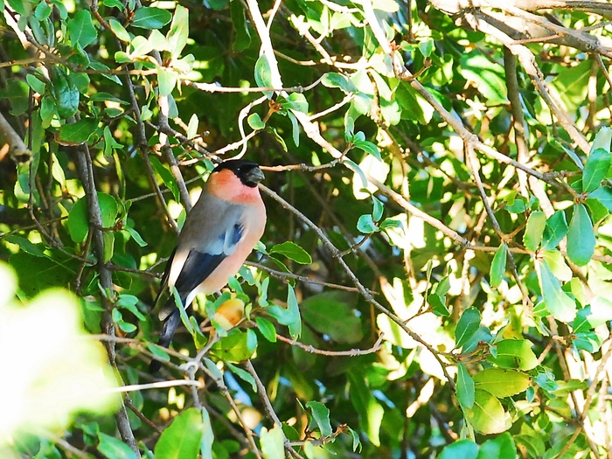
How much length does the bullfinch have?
approximately 14.8 centimetres
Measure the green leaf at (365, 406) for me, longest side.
approximately 5.1 centimetres
